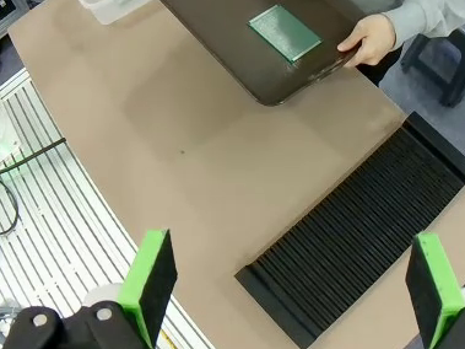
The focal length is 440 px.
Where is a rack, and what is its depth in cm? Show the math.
Location: (358, 232)
Opposite edges: (328, 195), (392, 263)
Apparent span = √((392 - 328)² + (263 - 195)²) = 93 px
Physical span ≈ 17.5 cm
Distance = focal length × physical span / apparent span = 440 × 17.5 / 93 = 82.8 cm
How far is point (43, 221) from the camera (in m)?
0.94
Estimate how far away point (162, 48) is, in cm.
98.9
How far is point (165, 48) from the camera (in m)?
0.99
